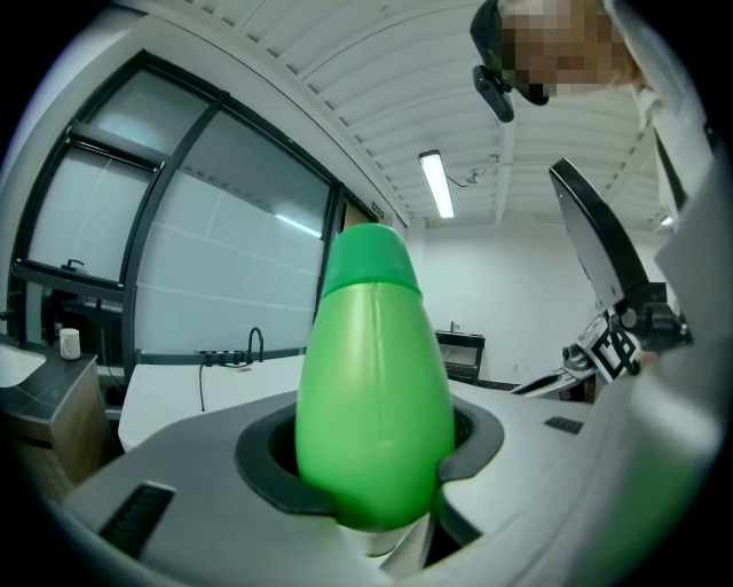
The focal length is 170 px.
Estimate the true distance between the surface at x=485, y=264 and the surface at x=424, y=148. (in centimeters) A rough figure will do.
It's about 191 cm.
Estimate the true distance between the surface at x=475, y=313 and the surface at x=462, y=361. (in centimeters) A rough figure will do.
It's about 76 cm.
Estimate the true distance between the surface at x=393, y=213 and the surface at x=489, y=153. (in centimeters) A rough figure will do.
It's about 158 cm.
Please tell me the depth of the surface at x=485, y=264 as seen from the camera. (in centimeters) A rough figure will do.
Approximately 242 cm.
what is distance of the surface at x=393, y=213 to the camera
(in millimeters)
Depth: 2594 mm.
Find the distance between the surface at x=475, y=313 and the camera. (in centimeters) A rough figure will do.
I'd say 239 cm.
